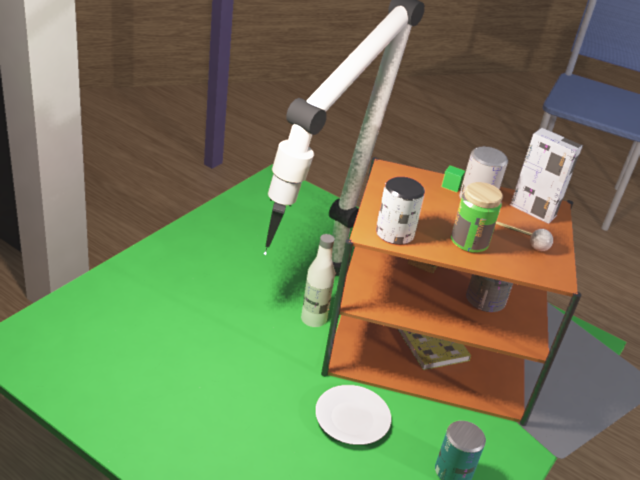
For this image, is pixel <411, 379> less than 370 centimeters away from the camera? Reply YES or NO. YES
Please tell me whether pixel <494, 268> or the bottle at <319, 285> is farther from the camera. The bottle at <319, 285>
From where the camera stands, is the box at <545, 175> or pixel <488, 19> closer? The box at <545, 175>
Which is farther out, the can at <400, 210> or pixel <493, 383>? Pixel <493, 383>
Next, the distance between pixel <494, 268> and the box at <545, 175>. 24 centimeters
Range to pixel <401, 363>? 176 centimeters
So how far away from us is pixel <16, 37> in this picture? 206 centimeters
